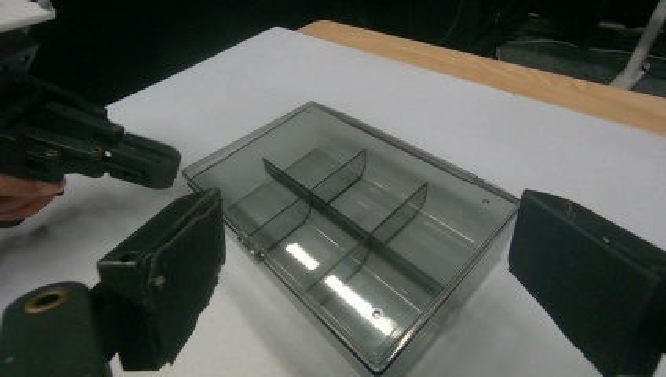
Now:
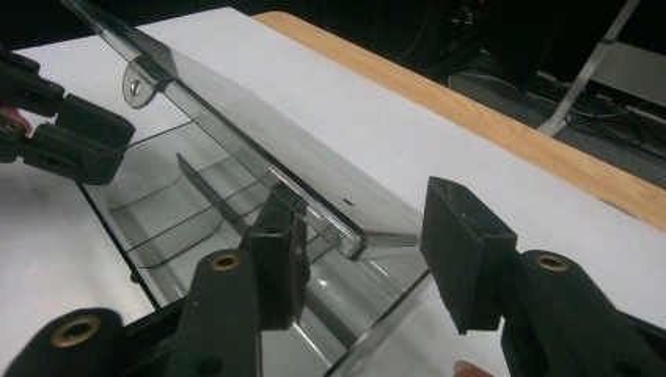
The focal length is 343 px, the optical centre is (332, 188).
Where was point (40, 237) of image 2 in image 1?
hidden
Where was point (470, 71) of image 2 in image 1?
[520, 38]
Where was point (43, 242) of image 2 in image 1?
hidden
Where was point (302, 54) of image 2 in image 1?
[350, 55]
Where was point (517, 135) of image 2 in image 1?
[581, 93]
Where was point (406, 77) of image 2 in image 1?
[453, 57]
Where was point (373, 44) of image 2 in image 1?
[411, 32]
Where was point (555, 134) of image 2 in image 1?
[632, 86]
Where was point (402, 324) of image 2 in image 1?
[488, 279]
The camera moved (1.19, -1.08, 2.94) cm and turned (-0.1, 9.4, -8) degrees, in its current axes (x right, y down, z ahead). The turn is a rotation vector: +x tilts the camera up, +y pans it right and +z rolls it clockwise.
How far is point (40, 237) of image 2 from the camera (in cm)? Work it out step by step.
Same point in image 1: hidden, so can't triangulate
Depth ≈ 21.1 cm
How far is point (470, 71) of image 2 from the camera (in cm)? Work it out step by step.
Same point in image 1: (520, 38)
Lens distortion: small
Corrected for the turn = (520, 38) rotated by (0.1, -9.4, 8) degrees = (470, 70)
Shift in y = 70 - 71 = -1 px, too small to triangulate
Depth ≈ 188.0 cm
